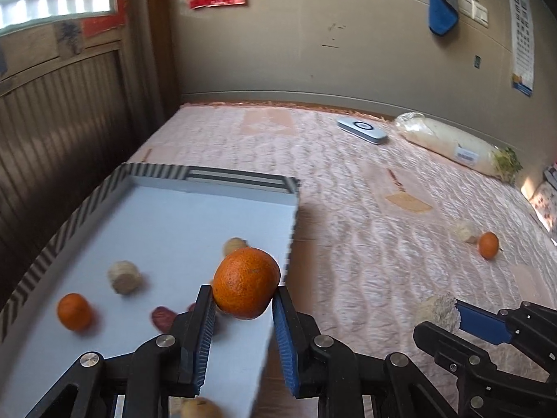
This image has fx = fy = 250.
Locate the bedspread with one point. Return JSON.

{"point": [370, 220]}

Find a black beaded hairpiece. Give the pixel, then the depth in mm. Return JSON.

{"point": null, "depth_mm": null}

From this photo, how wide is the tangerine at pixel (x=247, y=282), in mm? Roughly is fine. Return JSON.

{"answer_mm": 27}

